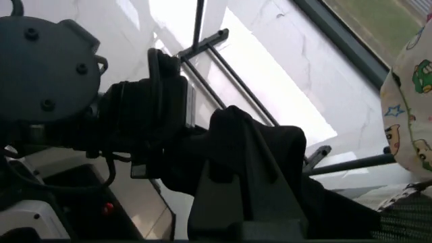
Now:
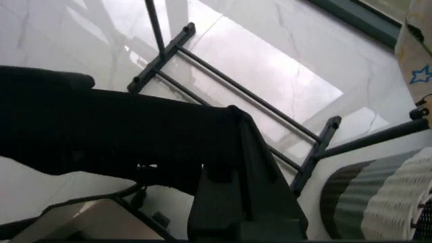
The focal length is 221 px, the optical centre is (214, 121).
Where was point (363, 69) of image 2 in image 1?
[361, 114]
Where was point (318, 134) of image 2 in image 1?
[307, 156]
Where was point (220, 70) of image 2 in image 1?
[239, 76]
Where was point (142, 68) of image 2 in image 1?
[173, 54]
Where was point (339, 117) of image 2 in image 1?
[330, 147]
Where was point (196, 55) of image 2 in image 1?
[222, 57]
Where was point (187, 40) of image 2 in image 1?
[219, 42]
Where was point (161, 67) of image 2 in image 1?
[190, 57]
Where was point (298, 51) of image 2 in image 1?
[310, 81]
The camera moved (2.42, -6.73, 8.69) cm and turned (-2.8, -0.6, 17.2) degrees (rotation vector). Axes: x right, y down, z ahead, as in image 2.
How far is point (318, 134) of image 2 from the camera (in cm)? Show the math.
Match in image 1: (307, 156)
Lens distortion: small
Without the rotation = (307, 156) rotated by (2.8, 0.6, -17.2) degrees = (314, 116)
Parallax in y = 116 - 134 = -18 px
Pixels from centre = 116 - 121 = -5 px
Depth = (focal length · move down - pixels from centre · move ahead) / parallax = (221 · (-6.73) - (-5) · 8.69) / (-18) = (-1487.33 - (-43.45)) / (-18) = -1443.88 / (-18) = 80.2 cm
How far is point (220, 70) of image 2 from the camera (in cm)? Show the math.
Match in image 1: (239, 76)
Lens distortion: small
Without the rotation = (239, 76) rotated by (2.8, 0.6, -17.2) degrees = (225, 59)
Parallax in y = 59 - 70 = -11 px
Pixels from centre = 59 - 121 = -62 px
Depth = (focal length · move down - pixels from centre · move ahead) / parallax = (221 · (-6.73) - (-62) · 8.69) / (-11) = (-1487.33 - (-538.78)) / (-11) = -948.55 / (-11) = 86.2 cm
